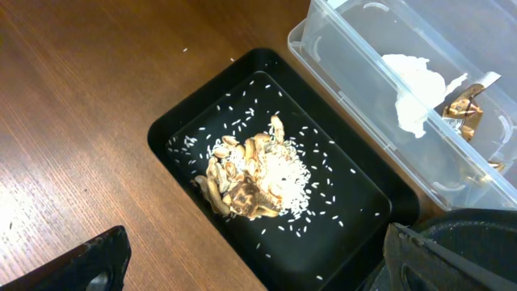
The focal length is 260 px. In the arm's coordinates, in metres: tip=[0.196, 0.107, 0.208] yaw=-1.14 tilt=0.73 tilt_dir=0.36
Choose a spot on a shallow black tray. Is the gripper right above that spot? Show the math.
Shallow black tray: at (336, 250)
Spot straight below the gripper: (244, 226)
Error right in the image ~ 0.107 m
Error up in the image ~ -0.027 m
Image right, in the arm's axes = (cos(yaw), sin(yaw)) = (cos(-1.14), sin(-1.14)) = (0.418, -0.909)
Image up, in the arm's axes = (-sin(yaw), cos(yaw)) = (0.909, 0.418)
Move = error right * image right + error up * image up = 0.107 * (0.418, -0.909) + (-0.027) * (0.909, 0.418) = (0.020, -0.109) m
Target = tip + move = (0.196, 0.107) + (0.020, -0.109) = (0.216, -0.002) m
Distance to move = sqrt(0.020**2 + (-0.109)**2) = 0.111 m
Lined up (within 0.02 m)? 0.111 >= 0.02, so no
